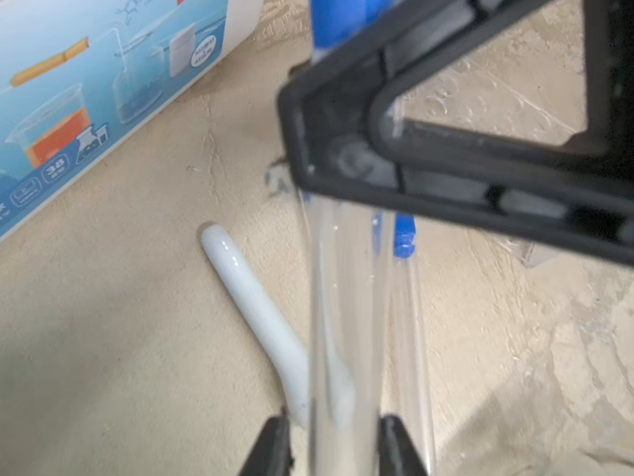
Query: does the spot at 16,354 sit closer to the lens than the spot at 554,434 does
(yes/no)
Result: yes
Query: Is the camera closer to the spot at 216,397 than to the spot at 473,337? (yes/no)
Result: yes
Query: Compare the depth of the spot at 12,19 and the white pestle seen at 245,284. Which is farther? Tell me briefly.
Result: The white pestle seen at 245,284 is deeper.
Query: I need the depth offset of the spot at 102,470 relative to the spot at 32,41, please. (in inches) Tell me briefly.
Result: The gap is 2.3 in.
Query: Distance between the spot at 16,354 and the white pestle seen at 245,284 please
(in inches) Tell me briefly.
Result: They're about 3.7 in apart.
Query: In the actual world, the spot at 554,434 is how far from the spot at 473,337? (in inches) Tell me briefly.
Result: It's about 2.3 in.
